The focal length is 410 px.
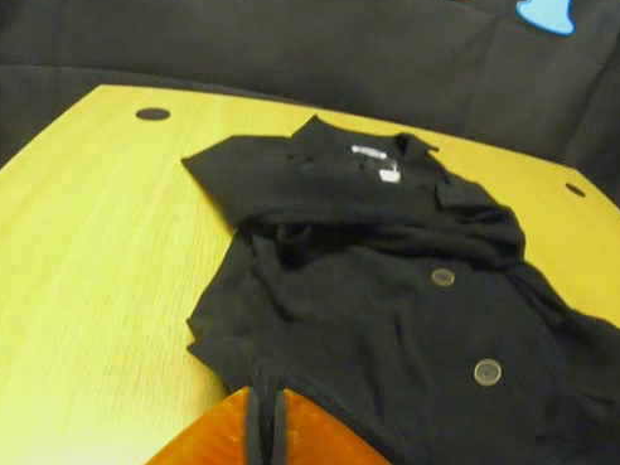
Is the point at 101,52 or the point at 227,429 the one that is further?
the point at 101,52

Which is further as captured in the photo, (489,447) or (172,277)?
(172,277)

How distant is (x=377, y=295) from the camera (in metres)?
0.30

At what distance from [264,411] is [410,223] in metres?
0.25

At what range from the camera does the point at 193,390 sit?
215mm

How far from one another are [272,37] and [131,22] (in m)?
0.29

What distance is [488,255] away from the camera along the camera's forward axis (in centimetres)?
34.5

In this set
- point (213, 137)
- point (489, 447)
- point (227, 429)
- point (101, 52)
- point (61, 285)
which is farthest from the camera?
point (101, 52)

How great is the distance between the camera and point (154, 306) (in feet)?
0.85

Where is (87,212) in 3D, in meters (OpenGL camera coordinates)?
(-0.204, 0.021, -0.327)

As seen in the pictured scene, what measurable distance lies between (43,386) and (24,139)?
2.846ft

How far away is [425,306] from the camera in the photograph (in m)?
0.30

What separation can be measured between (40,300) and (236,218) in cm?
17.2

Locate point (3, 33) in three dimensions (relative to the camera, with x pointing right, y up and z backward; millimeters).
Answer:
(-669, 510, -583)

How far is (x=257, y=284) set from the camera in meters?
0.29

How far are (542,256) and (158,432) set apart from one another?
0.45m

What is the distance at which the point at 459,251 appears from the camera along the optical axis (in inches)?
13.52

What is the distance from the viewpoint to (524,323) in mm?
302

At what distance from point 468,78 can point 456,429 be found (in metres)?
0.82

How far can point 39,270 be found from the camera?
0.839ft

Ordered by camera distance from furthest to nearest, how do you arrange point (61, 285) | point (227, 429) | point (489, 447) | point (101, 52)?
1. point (101, 52)
2. point (61, 285)
3. point (489, 447)
4. point (227, 429)

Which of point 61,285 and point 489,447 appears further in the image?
point 61,285

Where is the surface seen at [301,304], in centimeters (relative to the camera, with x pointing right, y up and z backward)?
(-0.5, -5.7, -27.3)
